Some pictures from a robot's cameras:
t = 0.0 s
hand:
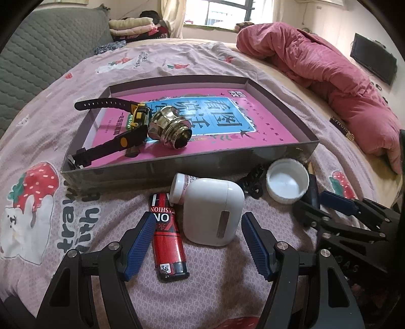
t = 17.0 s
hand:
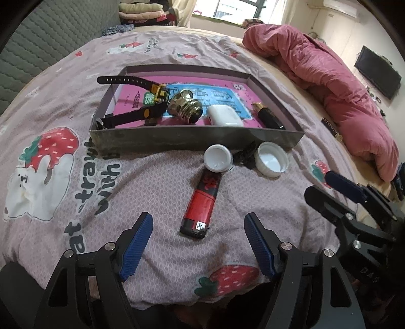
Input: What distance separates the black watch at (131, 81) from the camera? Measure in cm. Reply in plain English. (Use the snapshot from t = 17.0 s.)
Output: Along the camera's viewing axis, the black watch at (131, 81) is 19.7 cm out.
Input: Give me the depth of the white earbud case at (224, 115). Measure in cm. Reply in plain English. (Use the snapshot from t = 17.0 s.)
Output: Measured from the camera, the white earbud case at (224, 115) is 19.7 cm away.
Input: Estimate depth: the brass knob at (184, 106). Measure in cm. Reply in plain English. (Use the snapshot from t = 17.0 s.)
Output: From the lens, the brass knob at (184, 106) is about 17.7 cm away.
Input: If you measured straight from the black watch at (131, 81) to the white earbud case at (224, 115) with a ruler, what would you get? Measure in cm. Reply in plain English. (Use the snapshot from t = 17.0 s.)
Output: Going straight from the black watch at (131, 81) to the white earbud case at (224, 115) covers 15.4 cm.
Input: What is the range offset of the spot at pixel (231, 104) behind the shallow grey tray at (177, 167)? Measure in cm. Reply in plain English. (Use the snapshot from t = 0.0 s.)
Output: Depth-wise, the spot at pixel (231, 104) exceeds the shallow grey tray at (177, 167) by 11.7 cm.
